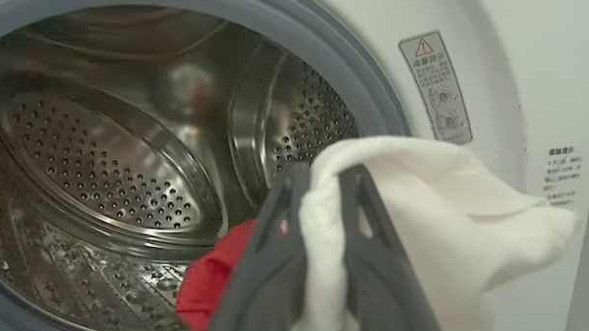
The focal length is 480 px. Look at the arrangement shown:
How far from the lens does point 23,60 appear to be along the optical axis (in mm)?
603

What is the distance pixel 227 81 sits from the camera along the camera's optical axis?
636 mm

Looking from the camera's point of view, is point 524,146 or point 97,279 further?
point 97,279

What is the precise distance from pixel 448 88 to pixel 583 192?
13.2cm

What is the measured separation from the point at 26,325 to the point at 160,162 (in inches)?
12.66

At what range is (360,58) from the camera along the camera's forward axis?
27.6cm

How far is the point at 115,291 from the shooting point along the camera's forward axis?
0.644 meters

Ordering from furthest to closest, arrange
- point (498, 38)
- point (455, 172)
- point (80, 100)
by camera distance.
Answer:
point (80, 100)
point (498, 38)
point (455, 172)

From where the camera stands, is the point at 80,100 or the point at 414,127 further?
the point at 80,100

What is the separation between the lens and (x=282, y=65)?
2.016 feet

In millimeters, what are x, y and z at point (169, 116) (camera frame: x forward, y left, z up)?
(655, 166, 66)

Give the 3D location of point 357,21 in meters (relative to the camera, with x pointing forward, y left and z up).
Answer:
(0.269, -0.036, 0.083)

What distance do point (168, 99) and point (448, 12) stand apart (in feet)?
1.492

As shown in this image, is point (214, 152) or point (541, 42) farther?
point (214, 152)

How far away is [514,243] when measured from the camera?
0.413ft

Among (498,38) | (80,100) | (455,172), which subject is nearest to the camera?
(455,172)

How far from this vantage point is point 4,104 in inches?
24.81

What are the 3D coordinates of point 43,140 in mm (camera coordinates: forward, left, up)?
(658, 331, 34)

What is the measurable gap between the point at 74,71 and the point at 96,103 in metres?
0.048

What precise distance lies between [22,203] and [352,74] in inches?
21.56

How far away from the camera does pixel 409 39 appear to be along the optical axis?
0.277 metres

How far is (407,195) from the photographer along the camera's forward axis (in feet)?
0.374

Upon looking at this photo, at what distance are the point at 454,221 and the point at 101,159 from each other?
638mm
